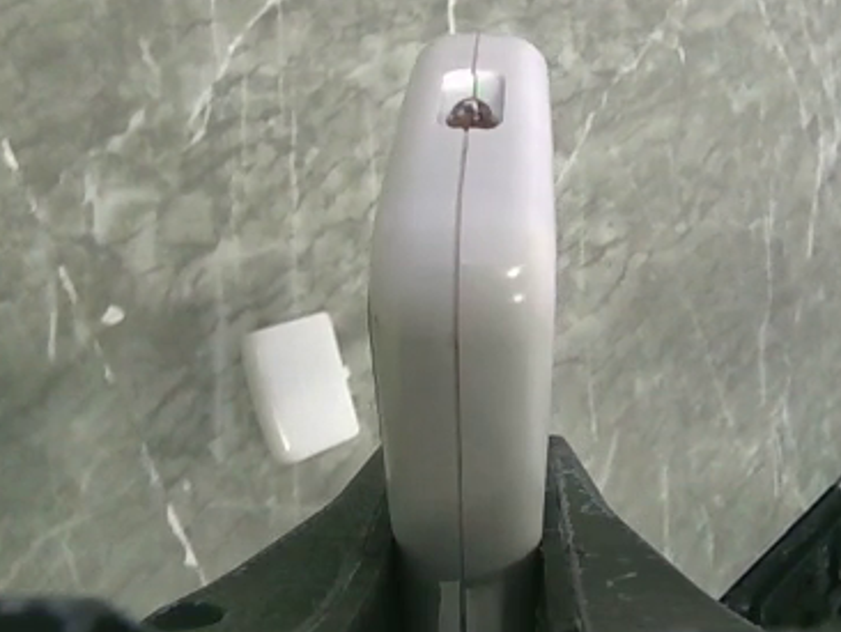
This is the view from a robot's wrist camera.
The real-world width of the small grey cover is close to 3.7 cm.
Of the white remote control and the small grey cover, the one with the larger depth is the small grey cover.
